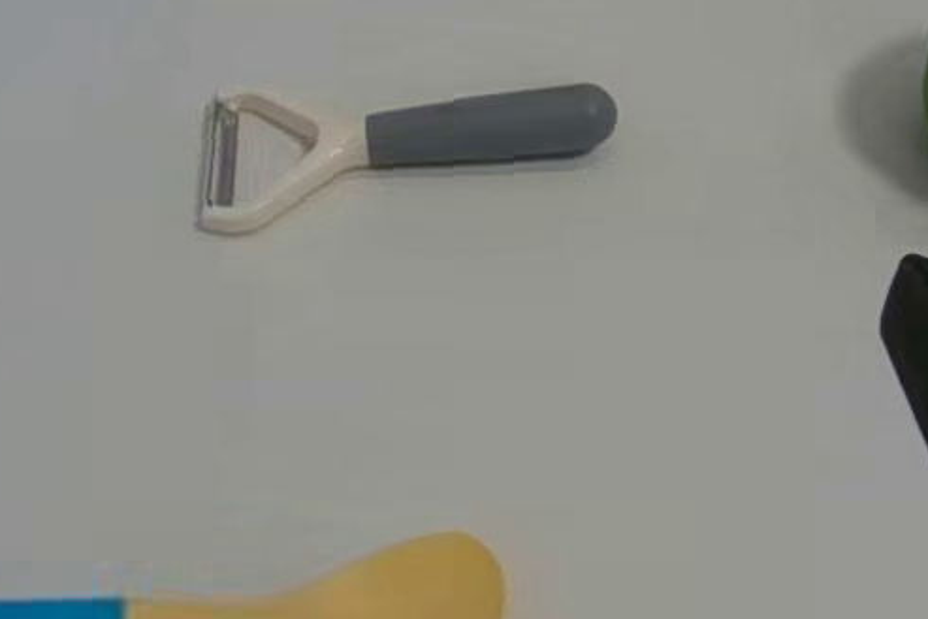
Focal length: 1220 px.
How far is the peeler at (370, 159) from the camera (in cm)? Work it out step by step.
Actual span: about 13.2 cm
Edges: (204, 163), (579, 155)
Apparent span = sqrt((579 - 204)^2 + (163 - 155)^2) = 375 px
Distance = focal length * actual span / apparent span = 1220 * 13.2 / 375 = 42.9 cm
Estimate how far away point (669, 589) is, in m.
0.329
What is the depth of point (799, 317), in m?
0.375
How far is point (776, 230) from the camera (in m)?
0.395
